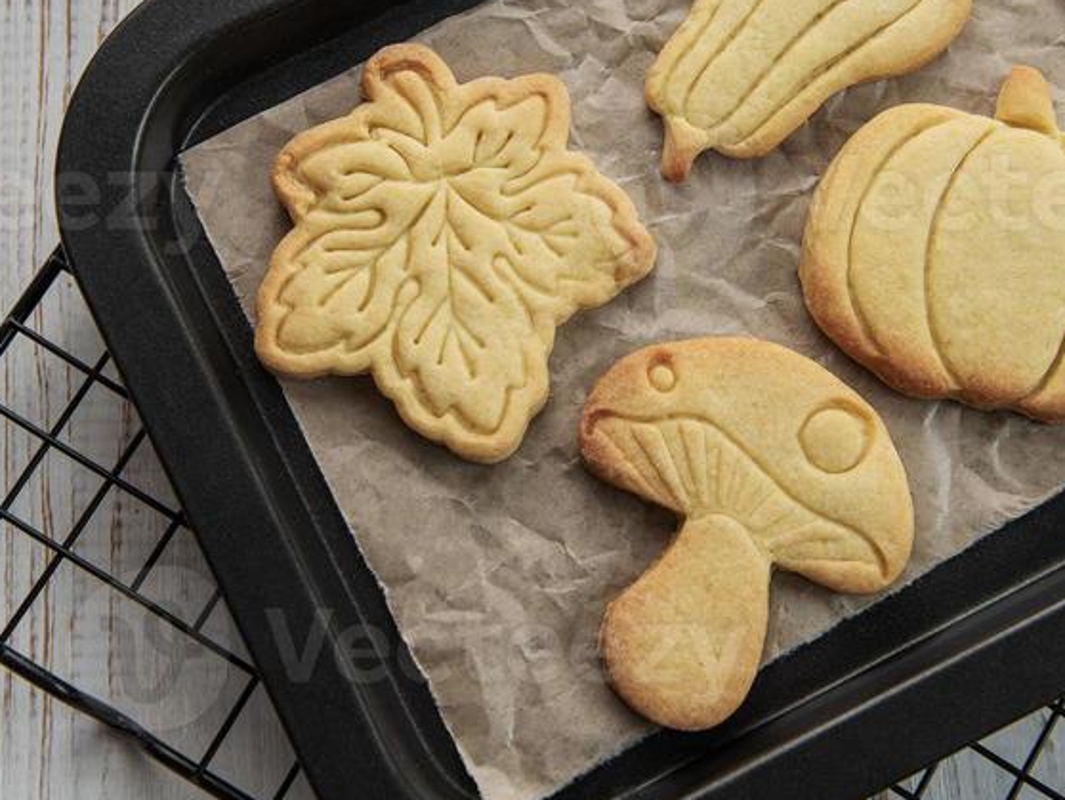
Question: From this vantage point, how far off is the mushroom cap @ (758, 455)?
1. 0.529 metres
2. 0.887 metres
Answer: 1

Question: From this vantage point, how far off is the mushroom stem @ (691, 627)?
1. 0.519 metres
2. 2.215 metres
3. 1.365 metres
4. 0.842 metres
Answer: 1

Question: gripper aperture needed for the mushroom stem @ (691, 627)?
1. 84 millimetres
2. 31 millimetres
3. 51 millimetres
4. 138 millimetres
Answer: 2

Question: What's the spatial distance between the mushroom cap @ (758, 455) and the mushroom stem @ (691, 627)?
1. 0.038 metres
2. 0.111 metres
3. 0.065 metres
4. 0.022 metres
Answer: 1

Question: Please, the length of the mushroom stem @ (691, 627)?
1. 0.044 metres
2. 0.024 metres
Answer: 1

